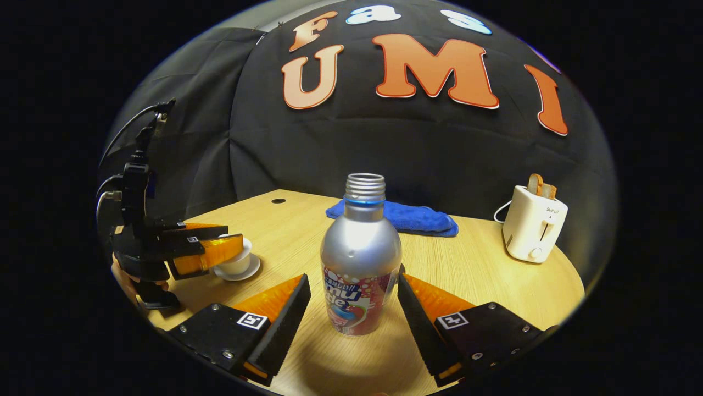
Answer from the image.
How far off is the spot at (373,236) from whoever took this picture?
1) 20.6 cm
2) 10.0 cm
2)
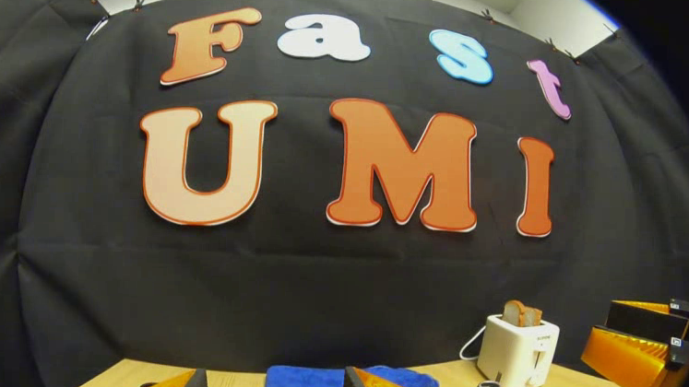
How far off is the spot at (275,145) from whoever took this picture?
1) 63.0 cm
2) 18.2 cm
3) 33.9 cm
1)
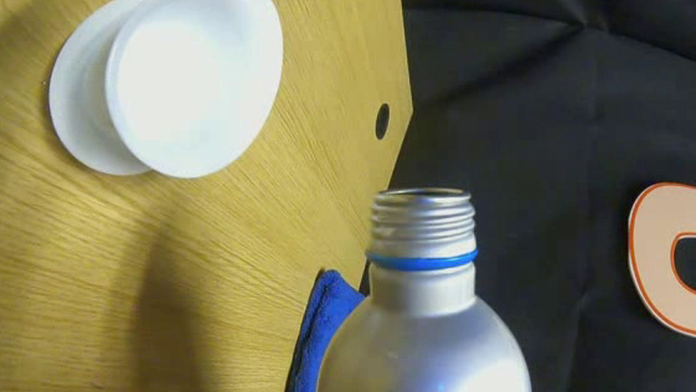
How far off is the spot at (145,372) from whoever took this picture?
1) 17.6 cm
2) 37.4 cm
1)
